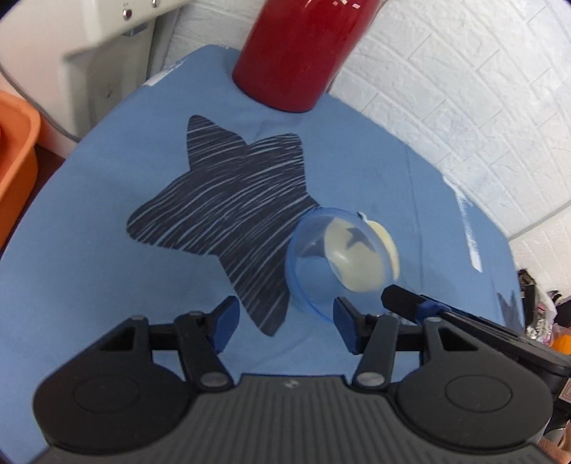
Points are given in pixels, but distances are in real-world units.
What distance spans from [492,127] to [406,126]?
18.2 cm

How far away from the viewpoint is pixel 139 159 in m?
0.210

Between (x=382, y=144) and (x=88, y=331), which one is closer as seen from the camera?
(x=88, y=331)

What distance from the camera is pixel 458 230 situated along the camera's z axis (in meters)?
0.427

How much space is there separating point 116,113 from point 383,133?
42.0 centimetres

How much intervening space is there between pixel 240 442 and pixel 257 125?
0.310 metres

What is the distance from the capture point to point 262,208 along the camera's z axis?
249 millimetres

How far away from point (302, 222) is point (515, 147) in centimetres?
51.7

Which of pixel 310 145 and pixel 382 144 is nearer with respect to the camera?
pixel 310 145

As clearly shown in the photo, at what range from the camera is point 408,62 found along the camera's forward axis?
335 millimetres

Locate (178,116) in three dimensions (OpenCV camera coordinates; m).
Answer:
(-0.127, -0.132, 0.251)

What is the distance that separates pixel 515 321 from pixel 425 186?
15.61 inches

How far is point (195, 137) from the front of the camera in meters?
0.249

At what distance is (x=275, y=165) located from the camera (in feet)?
0.921

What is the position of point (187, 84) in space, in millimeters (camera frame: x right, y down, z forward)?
(-136, -193, 279)

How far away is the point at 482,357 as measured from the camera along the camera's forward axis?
0.191ft

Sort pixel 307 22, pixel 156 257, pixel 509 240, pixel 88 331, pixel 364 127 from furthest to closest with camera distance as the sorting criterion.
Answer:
1. pixel 509 240
2. pixel 364 127
3. pixel 307 22
4. pixel 156 257
5. pixel 88 331

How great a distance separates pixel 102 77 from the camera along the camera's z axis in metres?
0.275

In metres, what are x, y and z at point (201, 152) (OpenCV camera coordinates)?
(-0.093, -0.084, 0.244)

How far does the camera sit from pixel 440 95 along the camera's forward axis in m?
0.364

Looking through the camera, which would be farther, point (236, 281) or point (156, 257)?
point (236, 281)

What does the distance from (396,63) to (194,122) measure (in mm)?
328

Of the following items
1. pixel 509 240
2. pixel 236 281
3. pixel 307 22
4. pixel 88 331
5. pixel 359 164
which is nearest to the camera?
pixel 88 331
